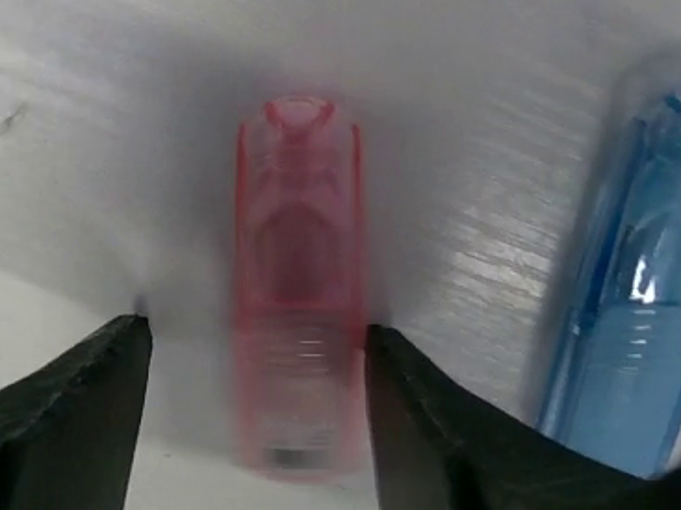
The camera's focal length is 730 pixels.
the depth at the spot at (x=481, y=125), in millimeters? 127 millimeters
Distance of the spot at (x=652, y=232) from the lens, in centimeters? 12.8 centimeters
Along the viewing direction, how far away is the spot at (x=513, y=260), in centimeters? 14.1 centimeters
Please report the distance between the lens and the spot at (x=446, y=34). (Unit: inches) 4.6 inches
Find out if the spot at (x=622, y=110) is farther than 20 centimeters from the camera no
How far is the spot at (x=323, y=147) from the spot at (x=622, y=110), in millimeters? 50 millimeters
